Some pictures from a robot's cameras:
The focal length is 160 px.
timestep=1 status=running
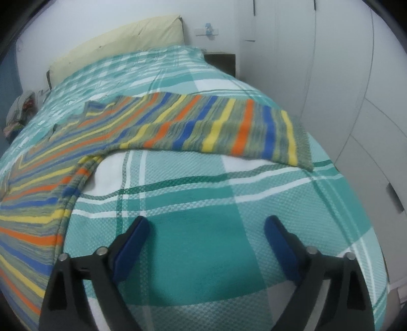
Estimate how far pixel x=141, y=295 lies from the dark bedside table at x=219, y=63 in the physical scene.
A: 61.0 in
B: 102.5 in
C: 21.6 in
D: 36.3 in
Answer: A
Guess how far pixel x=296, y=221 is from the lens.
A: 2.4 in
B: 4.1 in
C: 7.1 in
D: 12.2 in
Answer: B
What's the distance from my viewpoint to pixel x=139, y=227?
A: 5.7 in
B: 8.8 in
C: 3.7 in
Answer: C
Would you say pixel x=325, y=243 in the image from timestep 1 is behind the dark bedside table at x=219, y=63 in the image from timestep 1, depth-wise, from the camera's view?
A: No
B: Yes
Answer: A
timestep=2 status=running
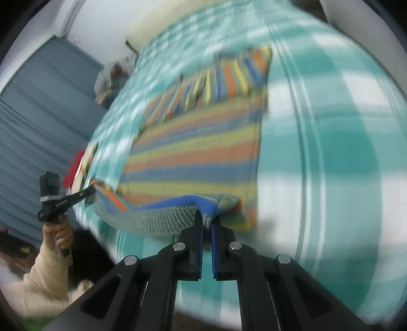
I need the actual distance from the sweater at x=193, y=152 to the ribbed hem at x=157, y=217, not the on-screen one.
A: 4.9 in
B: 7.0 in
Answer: A
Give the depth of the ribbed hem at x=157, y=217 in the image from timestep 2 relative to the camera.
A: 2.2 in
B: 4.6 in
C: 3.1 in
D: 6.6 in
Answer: D
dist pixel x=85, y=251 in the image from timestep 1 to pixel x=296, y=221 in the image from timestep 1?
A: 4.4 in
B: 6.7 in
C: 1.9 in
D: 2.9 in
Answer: B
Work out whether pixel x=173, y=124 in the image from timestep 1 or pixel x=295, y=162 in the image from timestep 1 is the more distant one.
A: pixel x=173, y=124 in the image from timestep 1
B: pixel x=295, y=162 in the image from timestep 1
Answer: A
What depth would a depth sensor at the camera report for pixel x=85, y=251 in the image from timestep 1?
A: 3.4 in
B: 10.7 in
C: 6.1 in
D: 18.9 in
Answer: A
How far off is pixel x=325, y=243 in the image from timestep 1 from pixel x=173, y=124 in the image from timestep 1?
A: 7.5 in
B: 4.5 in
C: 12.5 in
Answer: A
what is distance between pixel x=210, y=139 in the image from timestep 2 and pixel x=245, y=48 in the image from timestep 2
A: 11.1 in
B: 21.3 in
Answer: A
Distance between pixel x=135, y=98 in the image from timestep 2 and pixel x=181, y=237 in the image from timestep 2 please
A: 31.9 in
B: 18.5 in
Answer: A
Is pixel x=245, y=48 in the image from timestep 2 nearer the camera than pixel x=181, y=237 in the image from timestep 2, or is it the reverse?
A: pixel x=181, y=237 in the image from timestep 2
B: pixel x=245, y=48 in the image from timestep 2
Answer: A
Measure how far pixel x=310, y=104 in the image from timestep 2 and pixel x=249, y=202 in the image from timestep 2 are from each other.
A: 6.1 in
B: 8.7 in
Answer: A
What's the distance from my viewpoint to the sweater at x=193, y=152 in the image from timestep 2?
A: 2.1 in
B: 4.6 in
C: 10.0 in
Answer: C
